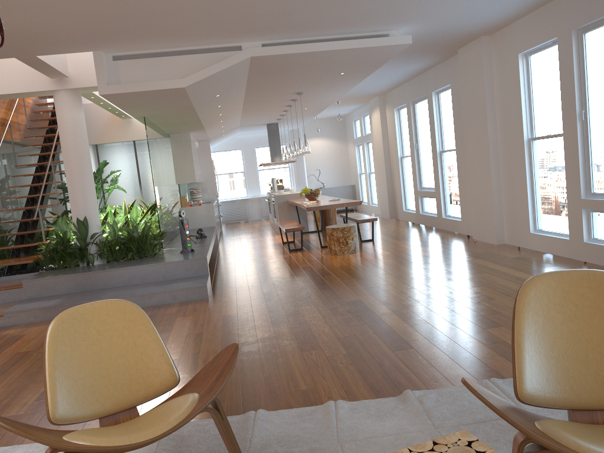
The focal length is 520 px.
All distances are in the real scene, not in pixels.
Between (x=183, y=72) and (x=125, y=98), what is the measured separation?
28.6 inches

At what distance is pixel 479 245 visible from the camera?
278 inches

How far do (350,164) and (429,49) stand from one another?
26.8 ft

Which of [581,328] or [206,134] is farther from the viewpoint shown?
[206,134]

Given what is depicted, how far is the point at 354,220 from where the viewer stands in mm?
8659

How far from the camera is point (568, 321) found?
198 cm

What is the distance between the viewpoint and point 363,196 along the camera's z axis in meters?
14.5

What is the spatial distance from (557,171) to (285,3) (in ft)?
11.5

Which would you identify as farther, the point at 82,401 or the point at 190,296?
the point at 190,296

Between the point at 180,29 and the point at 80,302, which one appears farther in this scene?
the point at 80,302

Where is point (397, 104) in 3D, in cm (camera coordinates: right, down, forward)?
(193, -246, 1055)

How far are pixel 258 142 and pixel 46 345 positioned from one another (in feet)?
44.5

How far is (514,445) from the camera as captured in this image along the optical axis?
163cm

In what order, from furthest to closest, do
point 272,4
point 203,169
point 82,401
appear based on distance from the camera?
1. point 203,169
2. point 272,4
3. point 82,401

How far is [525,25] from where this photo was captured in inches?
234

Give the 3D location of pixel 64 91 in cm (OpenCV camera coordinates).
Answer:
(-292, -166, 644)

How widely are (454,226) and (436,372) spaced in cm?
583

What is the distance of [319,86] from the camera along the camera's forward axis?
8085 mm

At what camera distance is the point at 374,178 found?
13.2 meters

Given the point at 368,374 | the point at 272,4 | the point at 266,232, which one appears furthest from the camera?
the point at 266,232

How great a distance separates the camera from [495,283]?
493 centimetres

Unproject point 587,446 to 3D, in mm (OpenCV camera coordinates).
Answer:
(797, 614, 1462)

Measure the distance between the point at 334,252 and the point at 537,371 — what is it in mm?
5690
